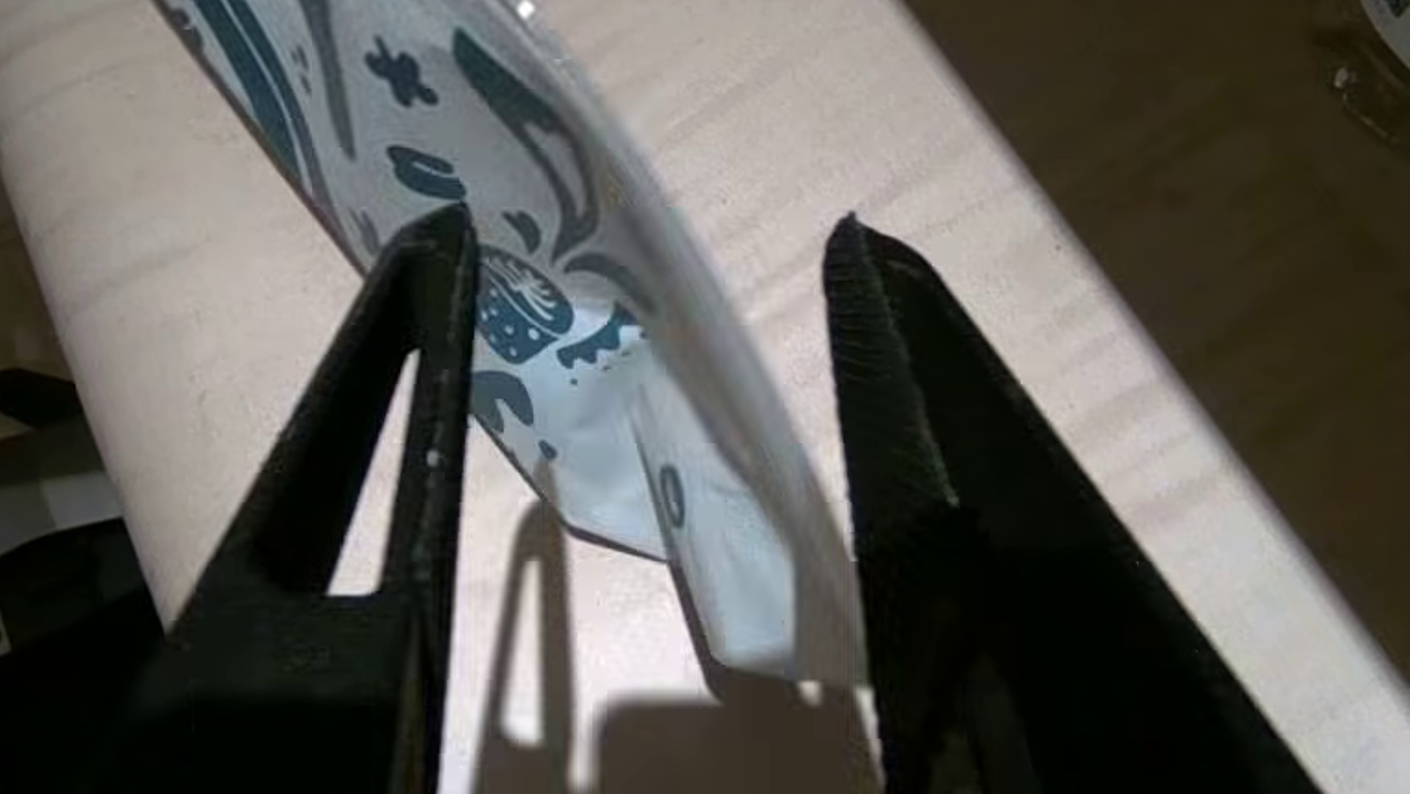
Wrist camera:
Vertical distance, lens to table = 238 mm
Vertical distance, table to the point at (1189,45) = 0 mm
